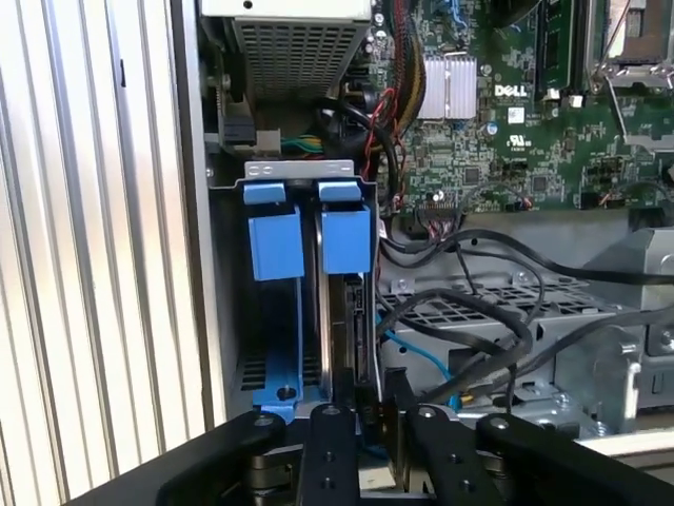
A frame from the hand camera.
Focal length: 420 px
> depth from camera for the green motherboard at pixel (x=507, y=136)
Write numbers in words.
thirteen inches
> Which is the far one, the flat silver-grey disk at pixel (x=353, y=327) or the spot at pixel (x=550, y=222)?
the spot at pixel (x=550, y=222)
> Along the viewing direction, how far away is the spot at pixel (x=412, y=133)? Write numbers in words.
twelve inches
> The grey perforated power-supply box at pixel (x=289, y=47) is how far from the camera? Write numbers in words.
seven inches
> What depth does the camera see the spot at pixel (x=399, y=419) at? Write numbers in words.
four inches
> Which is nearest the camera out of the spot at pixel (x=492, y=112) and the spot at pixel (x=350, y=15)?
the spot at pixel (x=350, y=15)
> Straight-line distance, the flat silver-grey disk at pixel (x=353, y=327) to the grey perforated power-supply box at pixel (x=289, y=47)? Write numbers in words.
five inches
